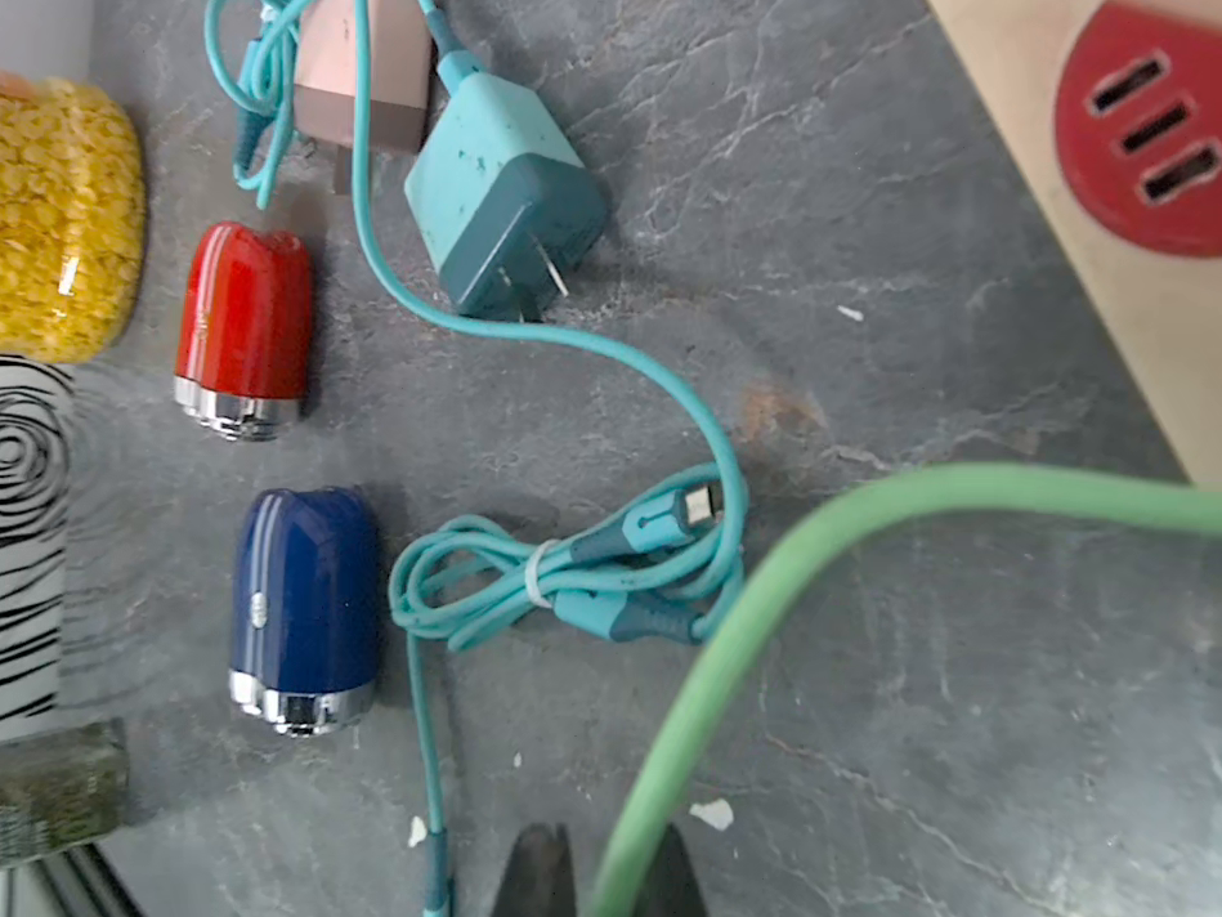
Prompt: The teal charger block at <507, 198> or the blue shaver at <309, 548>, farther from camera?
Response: the blue shaver

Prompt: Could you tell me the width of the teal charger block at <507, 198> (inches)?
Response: ~1.7 in

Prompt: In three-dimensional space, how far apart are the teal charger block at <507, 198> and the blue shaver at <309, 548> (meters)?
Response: ~0.128 m

